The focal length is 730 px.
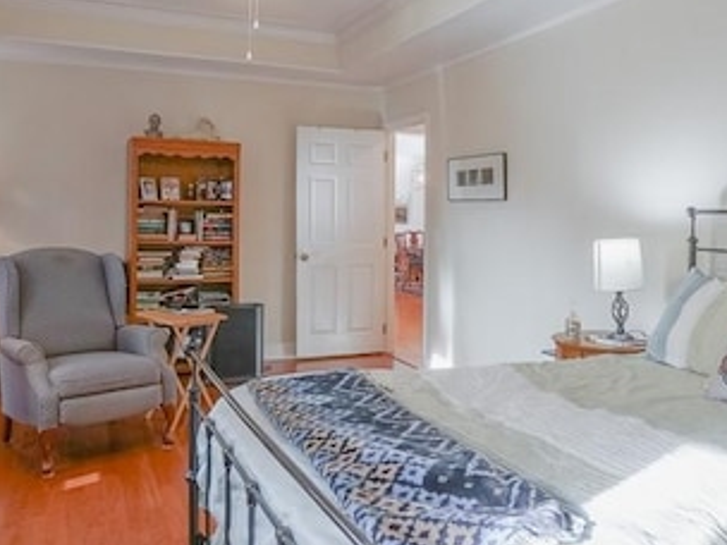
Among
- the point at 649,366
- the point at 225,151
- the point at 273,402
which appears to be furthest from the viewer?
the point at 225,151

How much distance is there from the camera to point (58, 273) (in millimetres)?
4313

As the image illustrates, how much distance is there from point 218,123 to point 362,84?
1274mm

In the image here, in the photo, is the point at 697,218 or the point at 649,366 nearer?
the point at 649,366

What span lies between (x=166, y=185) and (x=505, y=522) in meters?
5.13

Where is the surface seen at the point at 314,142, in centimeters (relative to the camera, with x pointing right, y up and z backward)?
(-40, 111, -620)

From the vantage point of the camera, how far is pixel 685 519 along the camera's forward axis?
1.28 m

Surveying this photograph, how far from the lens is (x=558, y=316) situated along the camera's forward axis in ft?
13.9

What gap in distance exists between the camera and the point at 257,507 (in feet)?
5.77

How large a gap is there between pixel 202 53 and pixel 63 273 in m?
2.02

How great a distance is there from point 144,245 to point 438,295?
7.67ft

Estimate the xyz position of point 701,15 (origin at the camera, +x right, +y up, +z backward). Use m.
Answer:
(1.52, 1.15, -3.14)

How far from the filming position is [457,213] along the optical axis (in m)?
5.30

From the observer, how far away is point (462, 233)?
5.25 metres

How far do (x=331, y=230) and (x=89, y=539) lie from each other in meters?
3.73

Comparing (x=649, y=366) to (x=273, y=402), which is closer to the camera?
(x=273, y=402)

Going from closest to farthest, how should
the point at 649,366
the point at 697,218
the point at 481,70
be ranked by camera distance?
the point at 649,366 < the point at 697,218 < the point at 481,70

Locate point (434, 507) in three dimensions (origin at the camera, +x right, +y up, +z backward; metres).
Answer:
(0.13, -0.41, -1.30)

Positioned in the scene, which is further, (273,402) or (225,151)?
(225,151)

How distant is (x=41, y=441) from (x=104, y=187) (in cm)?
259

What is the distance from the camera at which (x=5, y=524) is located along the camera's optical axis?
3145 millimetres

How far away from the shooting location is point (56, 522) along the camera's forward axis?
316 cm

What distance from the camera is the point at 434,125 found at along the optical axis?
558cm
